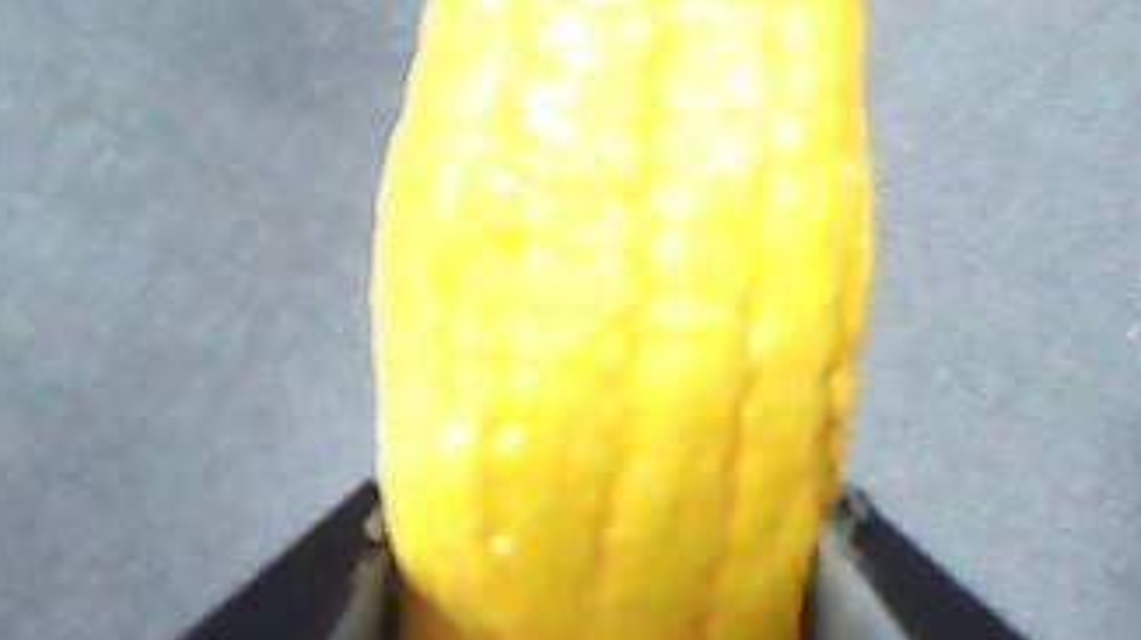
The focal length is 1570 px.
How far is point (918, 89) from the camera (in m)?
0.415
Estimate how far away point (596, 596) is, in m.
0.108
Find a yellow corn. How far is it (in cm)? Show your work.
Pixel: (621, 211)
Endpoints: (376, 353), (851, 378)
Span in the image = √((851 - 376)² + (378 - 353)²) = 476 px
True span ≈ 3.3 cm
Depth = focal length × true span / span in the image = 1570 × 3.3 / 476 = 10.9 cm
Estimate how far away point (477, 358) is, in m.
0.105
